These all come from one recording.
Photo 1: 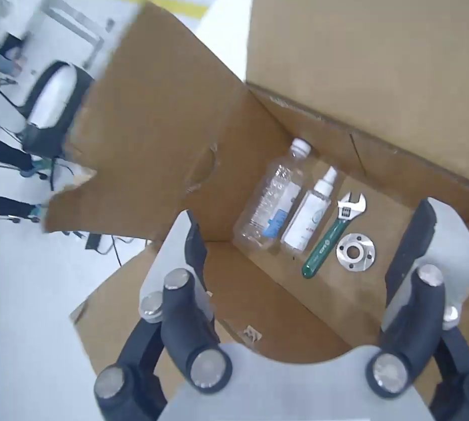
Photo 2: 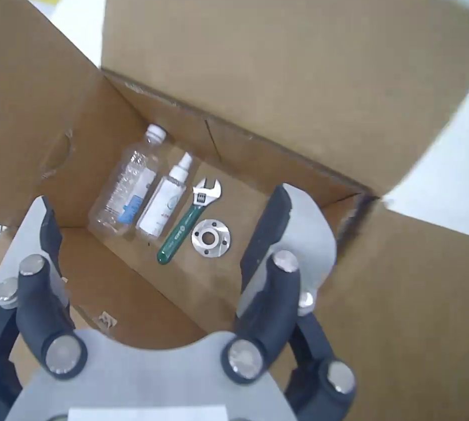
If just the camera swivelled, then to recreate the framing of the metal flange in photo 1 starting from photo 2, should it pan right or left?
left

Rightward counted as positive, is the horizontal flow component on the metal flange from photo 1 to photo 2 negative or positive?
negative

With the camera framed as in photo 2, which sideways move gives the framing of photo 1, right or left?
left

